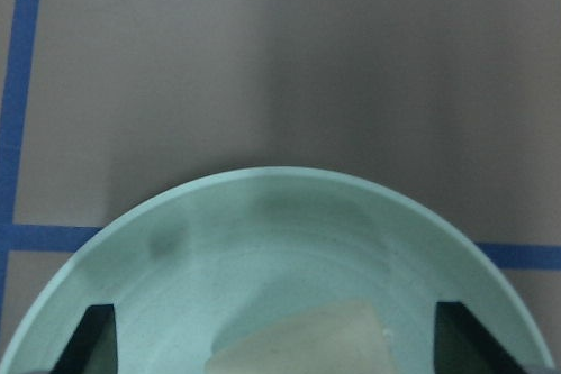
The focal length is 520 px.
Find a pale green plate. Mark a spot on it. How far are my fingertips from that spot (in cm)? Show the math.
Where the fingertips would meet: at (271, 315), depth ~ 16.0 cm
Pale green plate: at (232, 251), depth ~ 19.3 cm
Forward = object depth - fingertip depth = 19.3 - 16.0 = 3.3 cm
Right of the fingertips ~ -1.2 cm
Down from the fingertips ~ -1.2 cm
Total distance = sqrt(forward**2 + right**2 + down**2) = sqrt(3.3**2 + (-1.2)**2 + (-1.2)**2) = 3.7 cm
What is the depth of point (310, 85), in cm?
21.1
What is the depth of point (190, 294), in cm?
19.1
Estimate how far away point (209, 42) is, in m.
0.210
